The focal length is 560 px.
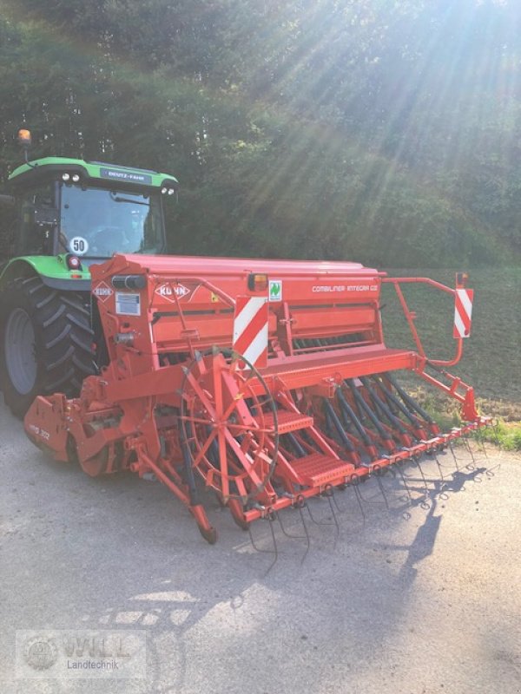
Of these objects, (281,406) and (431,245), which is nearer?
(281,406)

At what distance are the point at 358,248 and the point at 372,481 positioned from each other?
7851mm

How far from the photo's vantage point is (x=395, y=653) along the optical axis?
2.27m

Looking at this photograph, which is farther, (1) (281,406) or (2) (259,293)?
(1) (281,406)

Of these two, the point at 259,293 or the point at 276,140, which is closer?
the point at 259,293

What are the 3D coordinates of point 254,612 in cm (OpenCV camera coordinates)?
(-3, 120, 253)

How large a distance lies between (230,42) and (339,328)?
8151 millimetres

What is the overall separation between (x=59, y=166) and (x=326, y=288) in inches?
105

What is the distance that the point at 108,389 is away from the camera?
144 inches

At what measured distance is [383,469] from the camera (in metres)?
4.11

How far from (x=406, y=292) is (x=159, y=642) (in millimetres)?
8614

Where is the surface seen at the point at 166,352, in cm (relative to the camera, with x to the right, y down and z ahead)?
(-61, 4, 363)

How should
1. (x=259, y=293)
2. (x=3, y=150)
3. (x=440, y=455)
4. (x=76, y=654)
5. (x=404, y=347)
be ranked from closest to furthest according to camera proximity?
(x=76, y=654) → (x=259, y=293) → (x=440, y=455) → (x=404, y=347) → (x=3, y=150)

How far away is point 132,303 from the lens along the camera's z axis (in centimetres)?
357

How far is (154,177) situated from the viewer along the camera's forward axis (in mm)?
5582

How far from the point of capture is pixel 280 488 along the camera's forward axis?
3506 millimetres

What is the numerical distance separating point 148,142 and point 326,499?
9556 millimetres

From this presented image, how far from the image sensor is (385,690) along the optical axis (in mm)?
2086

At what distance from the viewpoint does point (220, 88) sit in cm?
1087

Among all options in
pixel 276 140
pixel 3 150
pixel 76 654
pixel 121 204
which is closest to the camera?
pixel 76 654

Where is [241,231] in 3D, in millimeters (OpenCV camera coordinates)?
(-375, -2326, 11250)

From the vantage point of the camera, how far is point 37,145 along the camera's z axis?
12164 mm

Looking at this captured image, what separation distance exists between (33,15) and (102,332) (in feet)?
33.1
